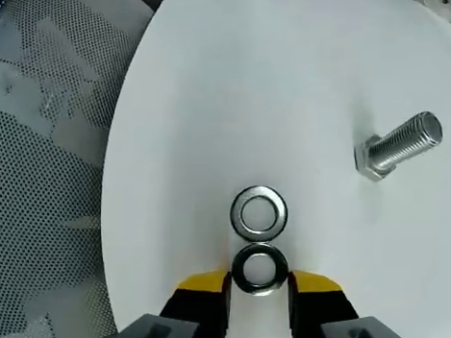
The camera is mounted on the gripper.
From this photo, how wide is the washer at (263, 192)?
around 0.036 meters

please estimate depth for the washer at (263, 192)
around 0.131 meters

